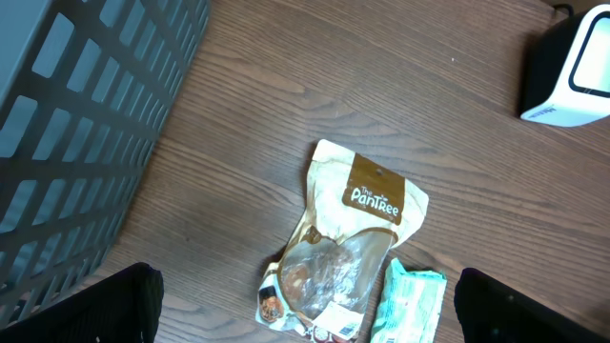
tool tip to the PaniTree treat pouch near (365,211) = 0.245 meters.
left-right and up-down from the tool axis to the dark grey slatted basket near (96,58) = 0.113 meters to the left, 0.055 meters up.
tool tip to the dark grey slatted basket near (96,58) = 0.163 meters.
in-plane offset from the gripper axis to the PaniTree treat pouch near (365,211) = 0.063 meters to the right, 0.111 meters down.
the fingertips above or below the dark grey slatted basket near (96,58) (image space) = Below.
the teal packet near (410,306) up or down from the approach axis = Down.
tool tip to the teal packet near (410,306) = 0.311 meters.
